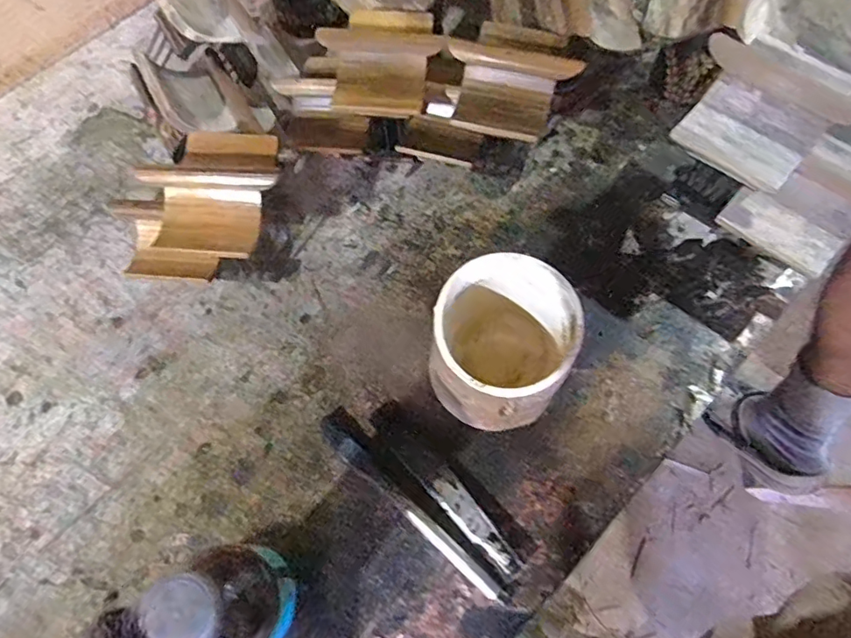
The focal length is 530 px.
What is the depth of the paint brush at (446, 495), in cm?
40.6
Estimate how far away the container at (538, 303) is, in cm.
38.8
